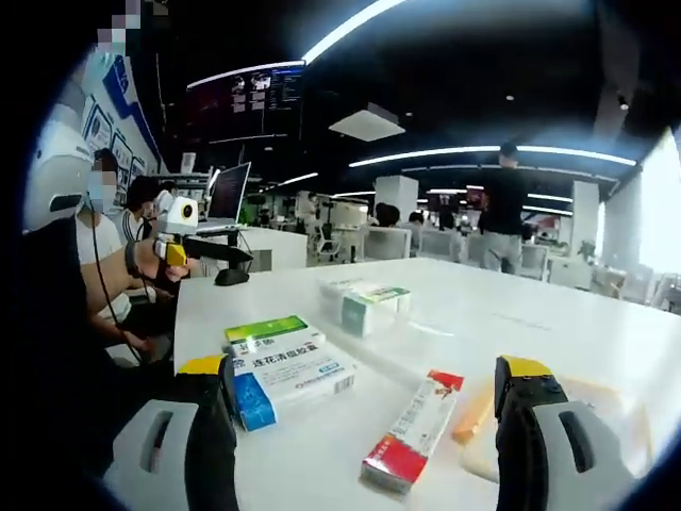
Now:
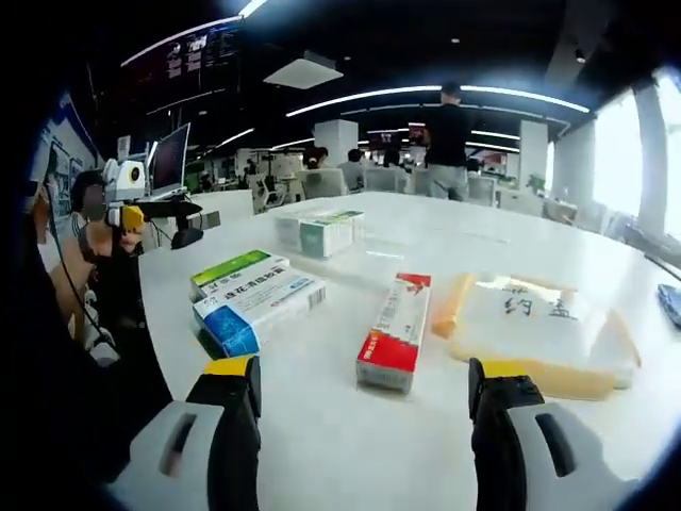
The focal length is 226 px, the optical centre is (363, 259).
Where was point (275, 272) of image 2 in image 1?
[307, 348]
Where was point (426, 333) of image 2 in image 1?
[441, 442]
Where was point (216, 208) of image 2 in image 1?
[270, 246]
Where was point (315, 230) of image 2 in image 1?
[357, 307]
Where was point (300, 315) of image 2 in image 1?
[324, 398]
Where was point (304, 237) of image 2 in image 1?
[346, 312]
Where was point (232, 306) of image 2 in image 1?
[258, 375]
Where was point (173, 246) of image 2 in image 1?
[217, 282]
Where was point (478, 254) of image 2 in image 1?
[519, 346]
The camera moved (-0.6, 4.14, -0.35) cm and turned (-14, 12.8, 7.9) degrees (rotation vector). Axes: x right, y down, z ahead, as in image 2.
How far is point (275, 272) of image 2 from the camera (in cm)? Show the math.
Same point in image 1: (307, 348)
Lens distortion: too large to triangulate
Estimated depth ≈ 24.9 cm
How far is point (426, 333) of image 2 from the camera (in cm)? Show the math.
Same point in image 1: (441, 442)
Lens distortion: too large to triangulate
Estimated depth ≈ 19.9 cm
